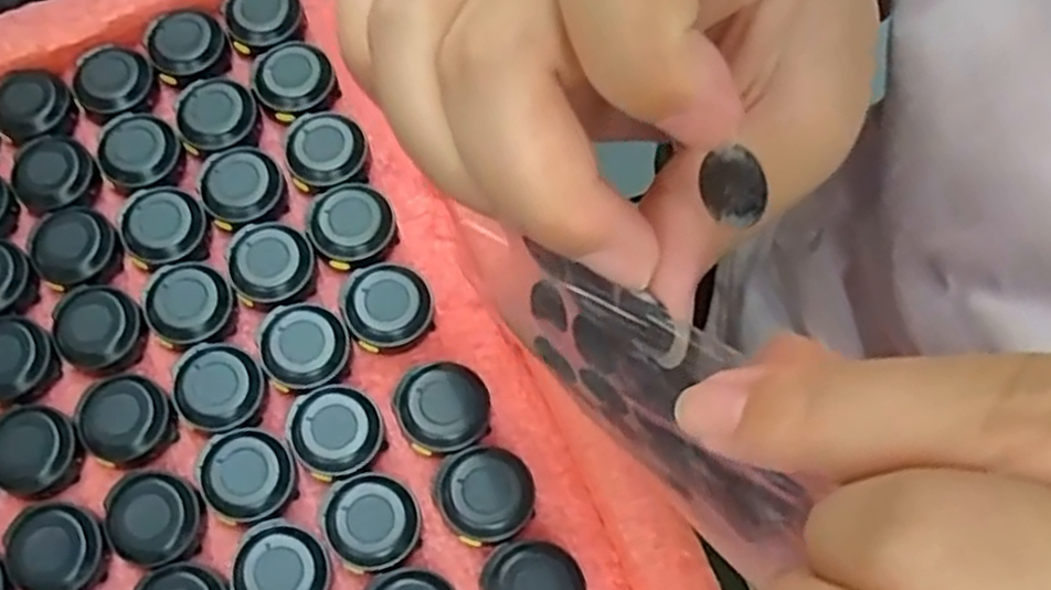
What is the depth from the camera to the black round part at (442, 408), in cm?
26.9
